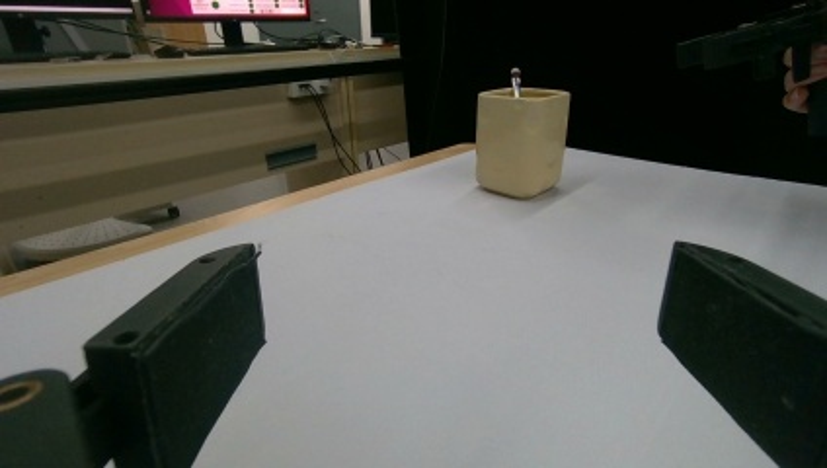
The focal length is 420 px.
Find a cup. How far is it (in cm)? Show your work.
Pixel: (521, 121)
Opposite edges: (476, 143), (564, 143)
Size in pixels = 564 - 476 = 88 px
Actual size ≈ 9.7 cm
Distance from the camera = focal length * actual size / size in pixels = 420 * 9.7 / 88 = 46.3 cm
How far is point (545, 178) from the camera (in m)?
0.472
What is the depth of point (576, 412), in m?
0.210
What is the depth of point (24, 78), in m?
0.987
